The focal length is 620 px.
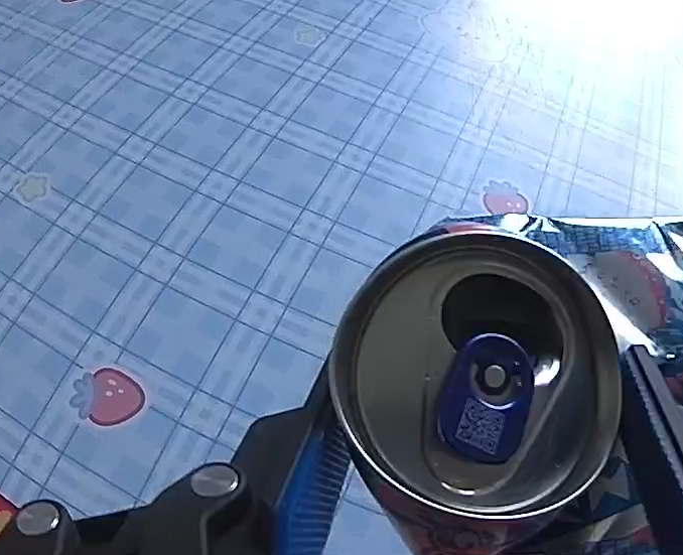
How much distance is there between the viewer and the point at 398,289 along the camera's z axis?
0.106 meters

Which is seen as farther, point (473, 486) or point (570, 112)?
point (570, 112)

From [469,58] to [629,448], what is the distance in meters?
0.328

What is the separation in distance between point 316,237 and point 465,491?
19.7cm

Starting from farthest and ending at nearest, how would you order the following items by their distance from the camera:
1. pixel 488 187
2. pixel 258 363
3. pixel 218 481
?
pixel 488 187 → pixel 258 363 → pixel 218 481

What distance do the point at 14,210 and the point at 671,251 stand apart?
0.279 meters

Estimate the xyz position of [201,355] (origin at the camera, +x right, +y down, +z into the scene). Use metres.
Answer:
(-0.057, 0.031, 0.246)

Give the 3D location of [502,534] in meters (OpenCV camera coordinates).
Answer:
(0.025, 0.044, 0.095)

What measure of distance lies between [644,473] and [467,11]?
390 mm

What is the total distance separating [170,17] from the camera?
0.365 metres

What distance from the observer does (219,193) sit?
0.291 metres

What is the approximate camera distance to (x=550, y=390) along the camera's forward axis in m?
0.099

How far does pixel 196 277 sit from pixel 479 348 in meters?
0.185

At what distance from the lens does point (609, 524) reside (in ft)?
0.340

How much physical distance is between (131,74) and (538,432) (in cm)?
31.4

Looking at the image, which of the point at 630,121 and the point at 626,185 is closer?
the point at 626,185

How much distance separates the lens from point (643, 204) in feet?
1.041

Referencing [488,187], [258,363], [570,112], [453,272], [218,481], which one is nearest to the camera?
[218,481]

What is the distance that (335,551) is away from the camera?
20.8 cm

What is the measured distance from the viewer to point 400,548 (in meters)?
0.210

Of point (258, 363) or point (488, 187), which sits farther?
point (488, 187)

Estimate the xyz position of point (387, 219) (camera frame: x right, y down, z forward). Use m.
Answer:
(0.022, -0.028, 0.293)

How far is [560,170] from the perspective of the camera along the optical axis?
32.5cm
